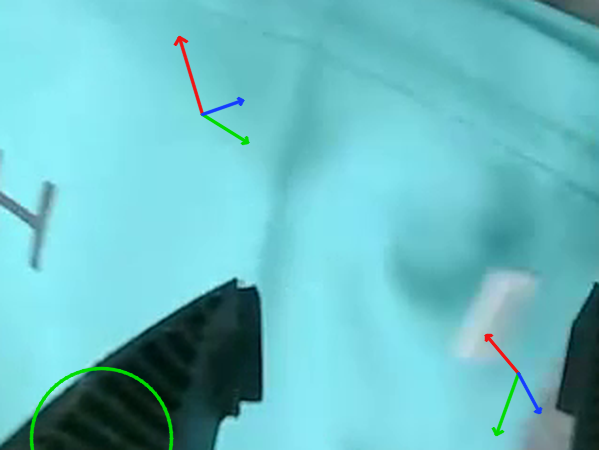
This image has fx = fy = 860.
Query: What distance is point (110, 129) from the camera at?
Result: 0.162 metres from the camera.
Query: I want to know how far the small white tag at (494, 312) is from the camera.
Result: Maybe 0.158 metres.
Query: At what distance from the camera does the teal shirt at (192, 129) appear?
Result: Roughly 0.158 metres from the viewpoint.
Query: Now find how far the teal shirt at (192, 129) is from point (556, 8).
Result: 0.068 metres
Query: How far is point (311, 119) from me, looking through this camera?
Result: 0.152 metres from the camera.
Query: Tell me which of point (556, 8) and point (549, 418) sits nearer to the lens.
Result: I'd say point (556, 8).
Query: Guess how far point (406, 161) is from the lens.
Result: Point (406, 161) sits about 0.150 metres away.
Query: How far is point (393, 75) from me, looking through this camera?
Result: It's 0.148 metres away.
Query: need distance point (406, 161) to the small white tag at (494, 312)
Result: I'd say 0.033 metres.
